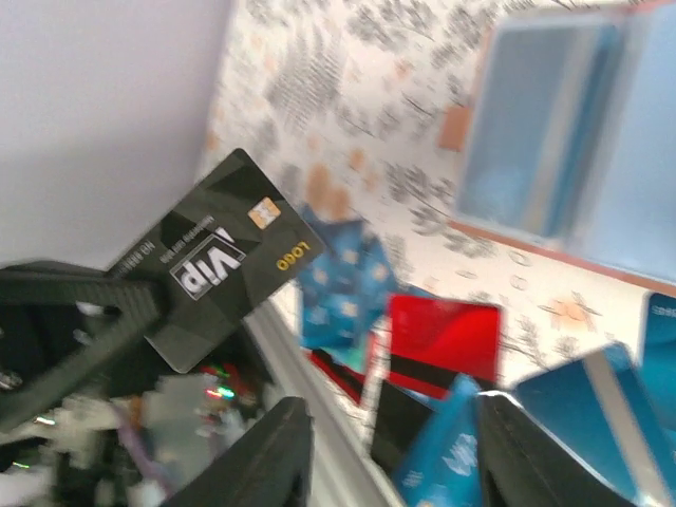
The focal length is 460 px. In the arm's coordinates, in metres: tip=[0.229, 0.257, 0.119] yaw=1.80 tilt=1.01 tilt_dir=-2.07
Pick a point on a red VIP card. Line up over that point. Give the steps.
Red VIP card: pixel (446, 332)
Going straight down, the gripper lands at: (642, 378)
Offset right in the picture ~ -0.100 m
Offset up in the picture ~ 0.017 m
Picture right, in the arm's axes = (cos(yaw), sin(yaw)) = (cos(1.80), sin(1.80)) = (-0.227, 0.974)
Picture up, in the arm's axes = (-sin(yaw), cos(yaw)) = (-0.974, -0.227)
Move = offset right * picture right + offset up * picture up = -0.100 * (-0.227, 0.974) + 0.017 * (-0.974, -0.227) = (0.006, -0.101) m
Target = tip + move = (0.229, 0.257) + (0.006, -0.101) = (0.235, 0.156) m
Distance to move = sqrt(0.006**2 + (-0.101)**2) = 0.101 m
Already lined up (within 0.02 m)? 0.101 >= 0.02, so no
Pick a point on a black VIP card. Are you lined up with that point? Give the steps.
Black VIP card: pixel (231, 243)
Going straight down, the gripper lands at: (642, 378)
Offset right in the picture ~ -0.103 m
Offset up in the picture ~ 0.053 m
Picture right, in the arm's axes = (cos(yaw), sin(yaw)) = (cos(1.80), sin(1.80)) = (-0.227, 0.974)
Picture up, in the arm's axes = (-sin(yaw), cos(yaw)) = (-0.974, -0.227)
Move = offset right * picture right + offset up * picture up = -0.103 * (-0.227, 0.974) + 0.053 * (-0.974, -0.227) = (-0.028, -0.112) m
Target = tip + move = (0.229, 0.257) + (-0.028, -0.112) = (0.201, 0.145) m
Distance to move = sqrt((-0.028)**2 + (-0.112)**2) = 0.115 m
Lined up (within 0.02 m)? 0.115 >= 0.02, so no
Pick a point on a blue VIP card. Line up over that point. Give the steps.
Blue VIP card: pixel (436, 472)
Going straight down, the gripper lands at: (642, 378)
Offset right in the picture ~ -0.108 m
Offset up in the picture ~ -0.057 m
Picture right, in the arm's axes = (cos(yaw), sin(yaw)) = (cos(1.80), sin(1.80)) = (-0.227, 0.974)
Picture up, in the arm's axes = (-sin(yaw), cos(yaw)) = (-0.974, -0.227)
Move = offset right * picture right + offset up * picture up = -0.108 * (-0.227, 0.974) + (-0.057) * (-0.974, -0.227) = (0.080, -0.092) m
Target = tip + move = (0.229, 0.257) + (0.080, -0.092) = (0.309, 0.165) m
Distance to move = sqrt(0.080**2 + (-0.092)**2) = 0.122 m
Already lined up (within 0.02 m)? 0.122 >= 0.02, so no
